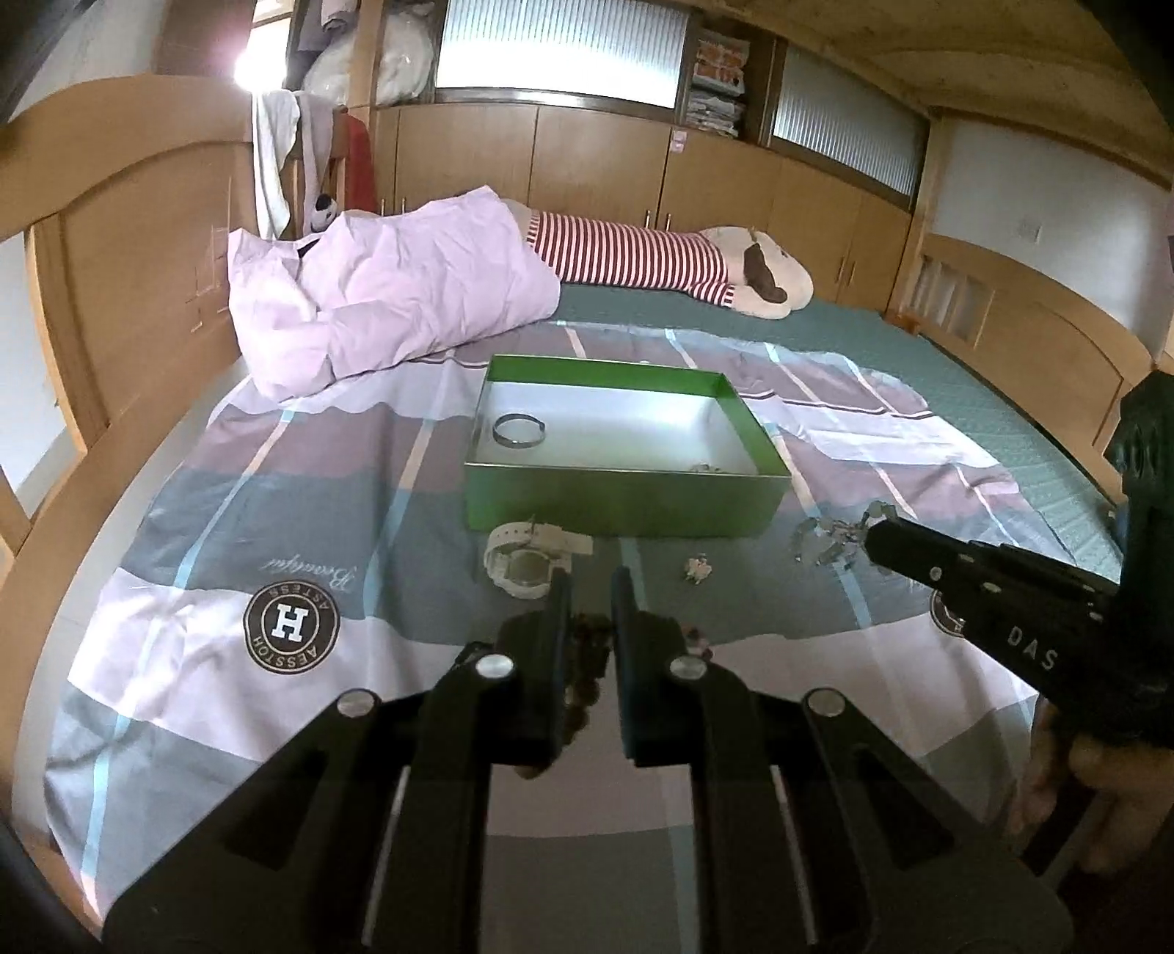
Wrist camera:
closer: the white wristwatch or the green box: The white wristwatch
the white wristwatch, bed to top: 5 centimetres
